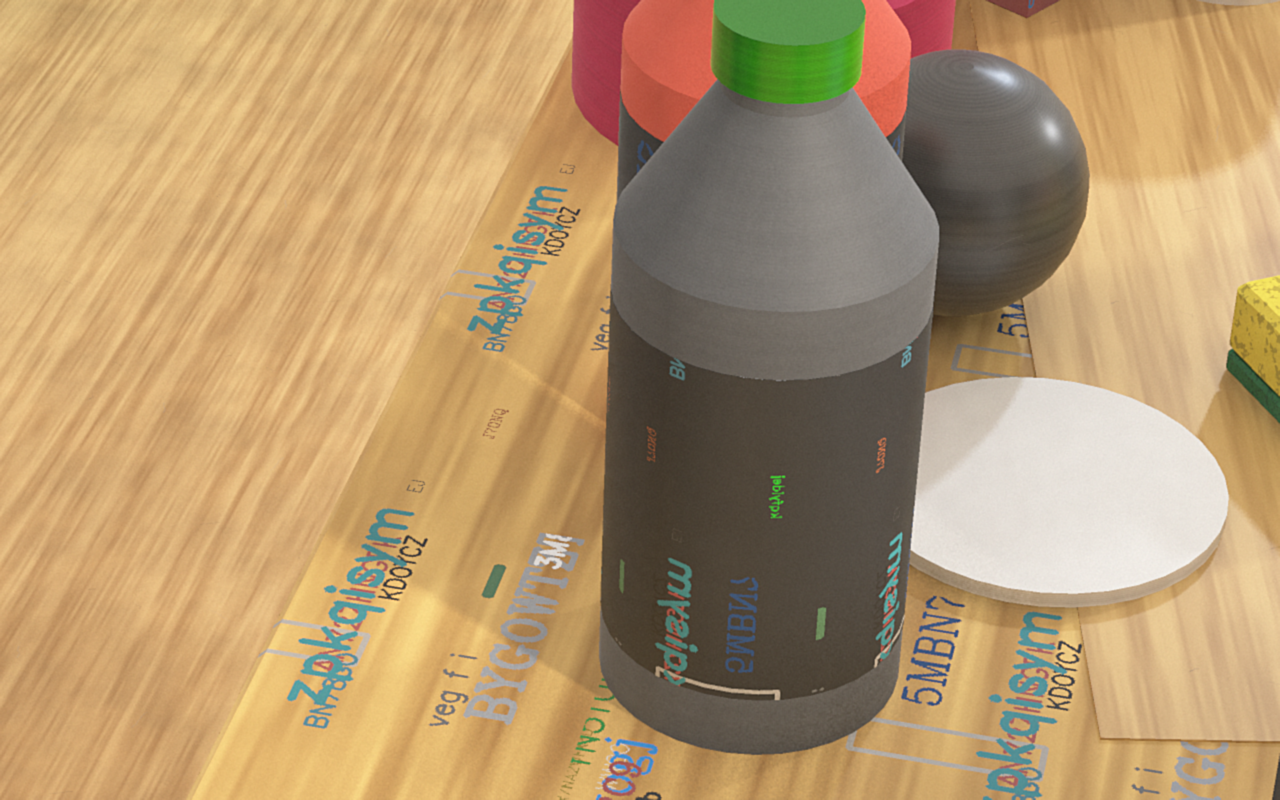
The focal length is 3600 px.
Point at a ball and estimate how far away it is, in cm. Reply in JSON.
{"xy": [993, 176], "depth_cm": 87.0}
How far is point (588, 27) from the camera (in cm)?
97.5
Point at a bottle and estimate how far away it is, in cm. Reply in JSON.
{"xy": [765, 397], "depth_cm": 71.7}
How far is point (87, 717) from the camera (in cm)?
195.3
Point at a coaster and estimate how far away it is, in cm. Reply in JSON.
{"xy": [1060, 494], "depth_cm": 84.4}
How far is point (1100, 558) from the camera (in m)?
0.82
